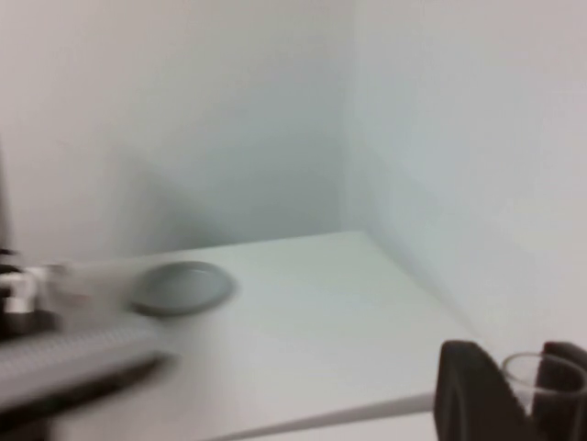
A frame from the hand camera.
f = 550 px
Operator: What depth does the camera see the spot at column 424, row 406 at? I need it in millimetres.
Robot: 710 millimetres.
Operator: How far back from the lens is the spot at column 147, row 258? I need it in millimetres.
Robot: 1123 millimetres.
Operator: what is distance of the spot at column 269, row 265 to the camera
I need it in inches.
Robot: 42.2 inches.
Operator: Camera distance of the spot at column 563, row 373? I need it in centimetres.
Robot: 10.3 centimetres.
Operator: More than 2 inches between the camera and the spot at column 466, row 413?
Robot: Yes.
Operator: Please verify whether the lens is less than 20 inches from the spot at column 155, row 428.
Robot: No.
